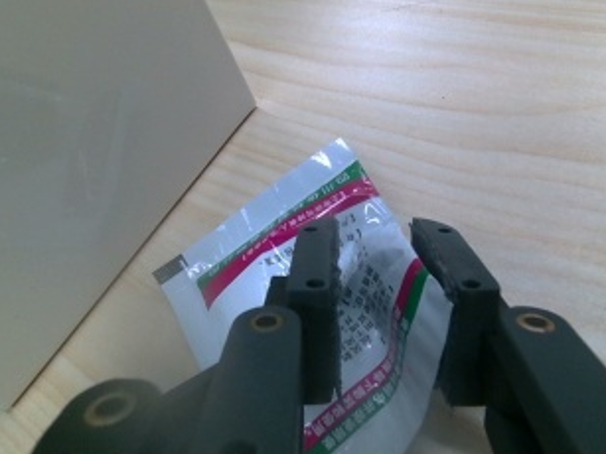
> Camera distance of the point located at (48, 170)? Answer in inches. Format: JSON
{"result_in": 4.4}
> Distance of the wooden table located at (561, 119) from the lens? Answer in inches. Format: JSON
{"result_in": 4.9}
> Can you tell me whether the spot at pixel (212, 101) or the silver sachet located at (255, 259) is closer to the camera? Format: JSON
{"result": "silver sachet located at (255, 259)"}
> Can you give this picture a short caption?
Gripper jaws around a printed sachet
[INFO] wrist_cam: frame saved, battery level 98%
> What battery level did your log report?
98%
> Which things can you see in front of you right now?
I can see a printed sachet, a pale wooden surface, a plain light grey panel and my own black gripper jaws.
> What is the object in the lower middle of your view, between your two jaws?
It is a shiny white sachet with green and magenta stripes and printed text.
